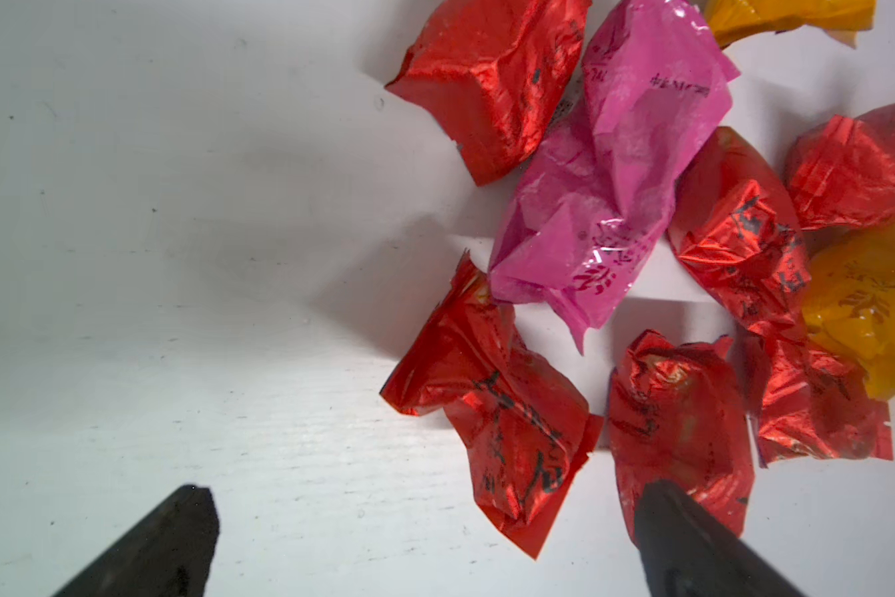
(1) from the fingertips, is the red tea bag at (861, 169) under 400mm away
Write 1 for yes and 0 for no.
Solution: 1
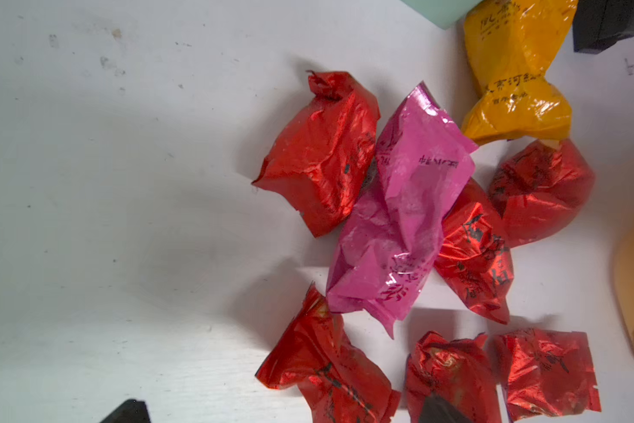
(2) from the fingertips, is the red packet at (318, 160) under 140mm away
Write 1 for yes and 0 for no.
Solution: 1
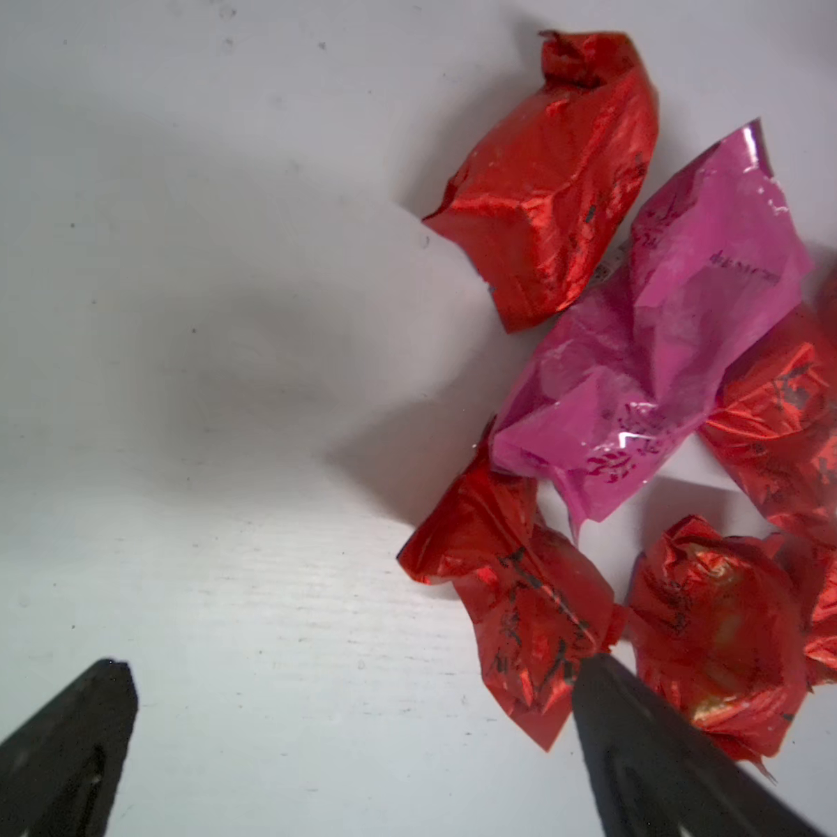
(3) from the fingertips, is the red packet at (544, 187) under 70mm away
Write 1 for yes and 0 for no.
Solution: 0
